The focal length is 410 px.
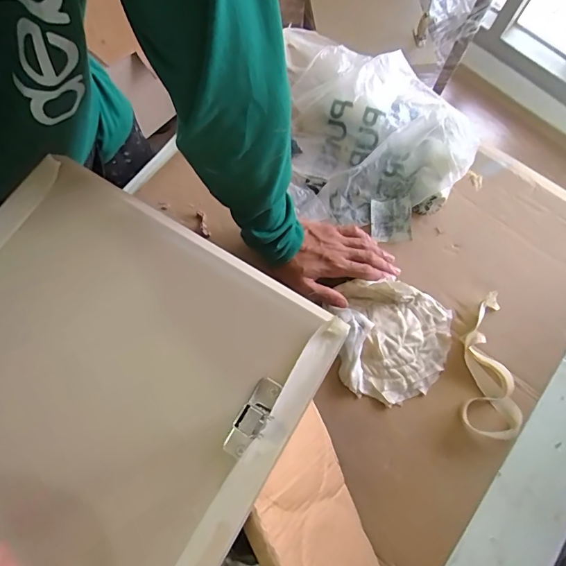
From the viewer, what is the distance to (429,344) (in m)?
0.545

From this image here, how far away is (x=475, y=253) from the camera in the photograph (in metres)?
0.583

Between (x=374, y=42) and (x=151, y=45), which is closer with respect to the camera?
(x=151, y=45)

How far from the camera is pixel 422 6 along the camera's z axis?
107.8 centimetres

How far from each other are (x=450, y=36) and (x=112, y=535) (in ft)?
4.429

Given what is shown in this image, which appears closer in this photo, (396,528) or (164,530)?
(164,530)

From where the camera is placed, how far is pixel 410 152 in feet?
1.955

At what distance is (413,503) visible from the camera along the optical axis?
19.51 inches

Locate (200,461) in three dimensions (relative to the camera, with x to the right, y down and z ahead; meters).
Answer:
(-0.061, 0.132, 0.302)

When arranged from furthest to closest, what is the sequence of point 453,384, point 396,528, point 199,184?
point 199,184, point 453,384, point 396,528

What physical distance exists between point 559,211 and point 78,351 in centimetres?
67.0

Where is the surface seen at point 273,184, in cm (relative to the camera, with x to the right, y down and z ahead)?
(-0.9, -9.7, 40.0)

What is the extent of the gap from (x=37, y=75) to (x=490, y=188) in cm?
58.5

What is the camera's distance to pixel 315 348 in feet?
1.059

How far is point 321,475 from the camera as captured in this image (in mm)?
414

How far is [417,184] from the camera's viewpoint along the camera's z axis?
0.577m

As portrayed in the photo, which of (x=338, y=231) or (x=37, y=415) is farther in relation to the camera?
(x=338, y=231)

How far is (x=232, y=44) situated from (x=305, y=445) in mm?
357

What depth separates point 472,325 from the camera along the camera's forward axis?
0.555 metres

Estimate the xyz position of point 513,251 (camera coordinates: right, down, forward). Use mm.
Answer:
(329, -45, 581)

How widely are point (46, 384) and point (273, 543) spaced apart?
0.692 feet

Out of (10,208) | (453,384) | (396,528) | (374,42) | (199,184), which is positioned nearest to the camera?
(10,208)

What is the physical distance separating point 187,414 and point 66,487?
0.320 ft
